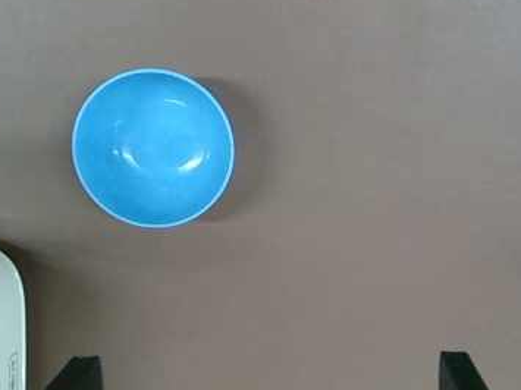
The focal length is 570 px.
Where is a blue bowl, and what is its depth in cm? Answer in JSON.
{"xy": [153, 137], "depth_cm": 51.9}
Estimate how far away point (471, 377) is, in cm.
13.2
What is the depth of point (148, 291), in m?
0.551
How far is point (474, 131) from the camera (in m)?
0.535
